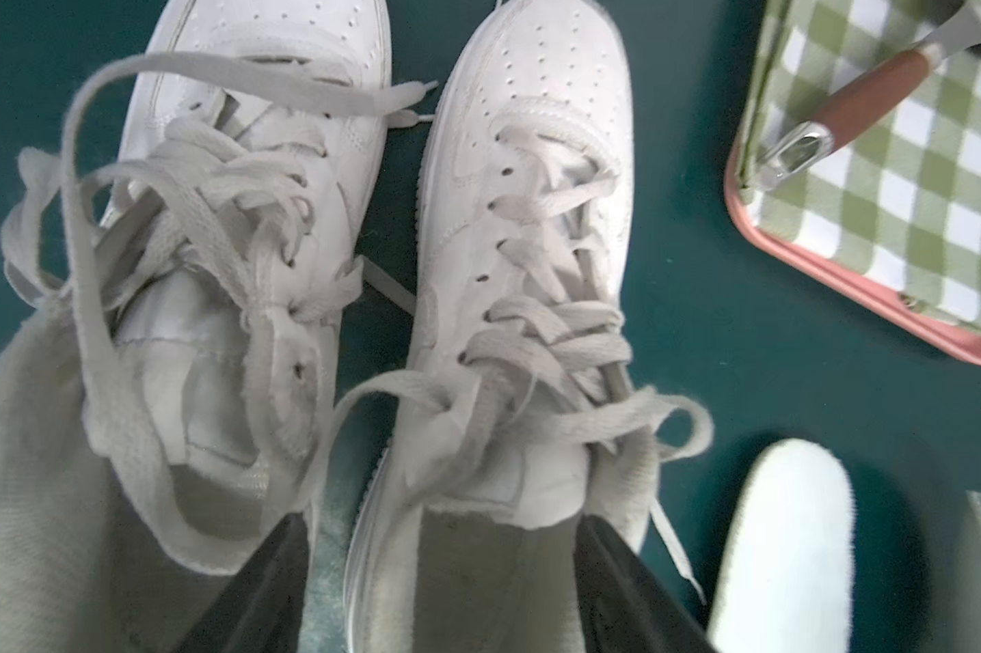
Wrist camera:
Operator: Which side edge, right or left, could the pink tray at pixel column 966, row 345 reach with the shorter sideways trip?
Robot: Right.
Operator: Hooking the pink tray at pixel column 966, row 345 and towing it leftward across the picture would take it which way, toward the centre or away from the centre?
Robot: Toward the centre.
